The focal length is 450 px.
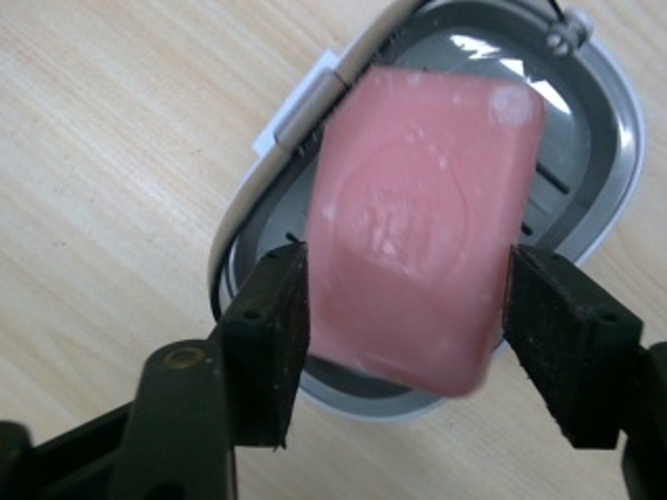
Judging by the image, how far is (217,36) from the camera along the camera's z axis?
173 millimetres

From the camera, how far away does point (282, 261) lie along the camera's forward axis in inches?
3.70

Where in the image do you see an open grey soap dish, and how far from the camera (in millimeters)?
[595, 134], 158 millimeters

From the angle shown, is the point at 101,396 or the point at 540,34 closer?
the point at 540,34

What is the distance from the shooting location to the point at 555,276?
8.2 centimetres

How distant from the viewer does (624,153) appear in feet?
0.512

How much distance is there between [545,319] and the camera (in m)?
0.081

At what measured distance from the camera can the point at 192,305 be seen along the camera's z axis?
0.188 meters

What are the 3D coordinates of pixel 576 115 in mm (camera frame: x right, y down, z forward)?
(89, -49, 159)

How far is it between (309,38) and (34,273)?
0.146 metres

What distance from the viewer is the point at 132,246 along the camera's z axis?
0.188 meters

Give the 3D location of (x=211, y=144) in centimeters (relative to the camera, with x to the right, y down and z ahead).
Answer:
(-4.7, -4.1, 17.9)

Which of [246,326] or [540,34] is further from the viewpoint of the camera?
[540,34]

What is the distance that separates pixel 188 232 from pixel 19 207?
2.73 inches

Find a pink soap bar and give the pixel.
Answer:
[417, 219]

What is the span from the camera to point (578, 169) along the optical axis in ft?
0.530

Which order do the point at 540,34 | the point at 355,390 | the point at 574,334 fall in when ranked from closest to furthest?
1. the point at 574,334
2. the point at 540,34
3. the point at 355,390

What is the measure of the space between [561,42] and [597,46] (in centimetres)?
1.5

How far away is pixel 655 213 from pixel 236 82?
16.7cm
